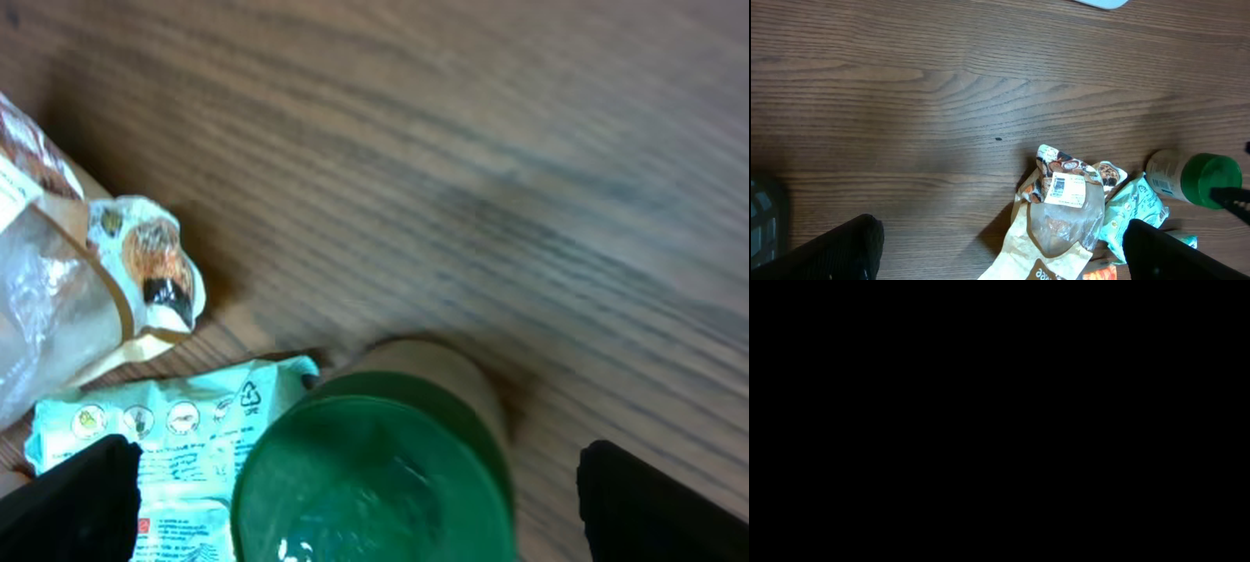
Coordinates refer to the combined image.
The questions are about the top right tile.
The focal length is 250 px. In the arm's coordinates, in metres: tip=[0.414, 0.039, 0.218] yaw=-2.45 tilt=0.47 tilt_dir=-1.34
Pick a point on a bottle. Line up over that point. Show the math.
Bottle: pixel (1194, 179)
Spot straight below the gripper: (960, 161)
Offset right in the image ≈ 0.277 m
Offset up in the image ≈ -0.019 m
Image right, in the arm's axes = (cos(yaw), sin(yaw)) = (cos(-2.45), sin(-2.45)) = (-0.770, -0.638)
Image up, in the arm's axes = (-sin(yaw), cos(yaw)) = (0.638, -0.770)
Move = offset right * image right + offset up * image up = 0.277 * (-0.770, -0.638) + (-0.019) * (0.638, -0.770) = (-0.225, -0.162) m
New position = tip + move = (0.414, 0.039) + (-0.225, -0.162) = (0.189, -0.123) m
Length of the move = sqrt((-0.225)^2 + (-0.162)^2) = 0.277 m
Lined up before moving (within 0.02 m)? 0.277 >= 0.02, so no
